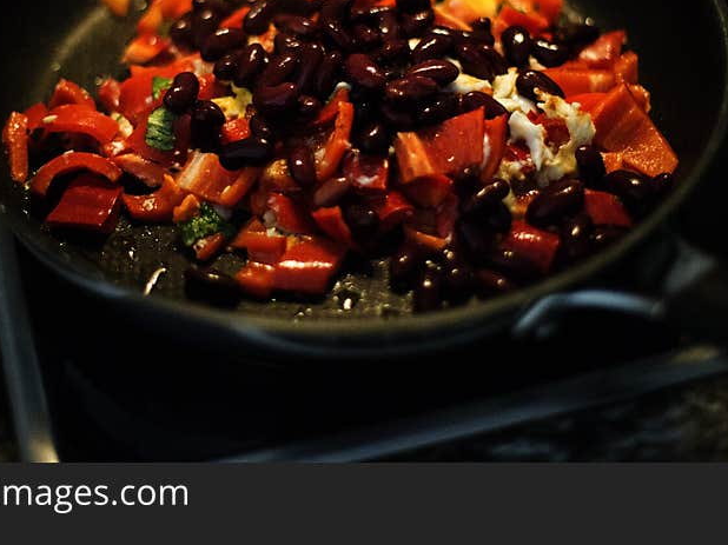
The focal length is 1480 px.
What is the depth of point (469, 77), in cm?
54.4
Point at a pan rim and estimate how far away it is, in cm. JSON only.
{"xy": [346, 326], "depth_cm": 44.8}
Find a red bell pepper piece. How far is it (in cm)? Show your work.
Position in the image: (72, 166)
Edge pixels: (33, 177), (118, 166)
Size in pixels = √((118 - 33)² + (177 - 166)²) = 86 px
Actual size ≈ 3.1 cm
Depth = focal length × actual size / size in pixels = 1480 × 3.1 / 86 = 53.3 cm
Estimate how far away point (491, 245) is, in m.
0.510
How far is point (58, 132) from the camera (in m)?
0.557
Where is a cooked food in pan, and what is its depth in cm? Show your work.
Position in the image: (357, 125)
Edge pixels: (8, 120), (654, 125)
Size in pixels = √((654 - 8)² + (125 - 120)²) = 646 px
Actual size ≈ 23.4 cm
Depth = focal length × actual size / size in pixels = 1480 × 23.4 / 646 = 53.6 cm
